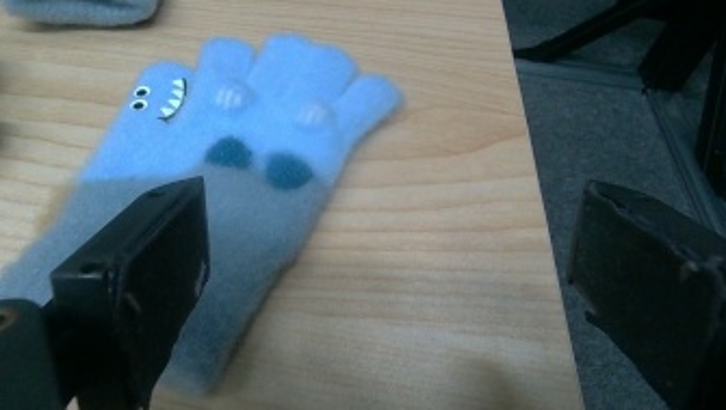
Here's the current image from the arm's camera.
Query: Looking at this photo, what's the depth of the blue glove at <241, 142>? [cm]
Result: 13.9 centimeters
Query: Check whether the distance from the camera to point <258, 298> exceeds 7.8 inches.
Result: no
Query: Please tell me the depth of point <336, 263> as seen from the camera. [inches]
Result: 5.2 inches
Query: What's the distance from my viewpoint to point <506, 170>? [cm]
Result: 16.0 centimeters
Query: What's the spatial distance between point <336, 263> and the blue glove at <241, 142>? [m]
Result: 0.046 meters
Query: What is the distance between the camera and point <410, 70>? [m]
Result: 0.189 meters
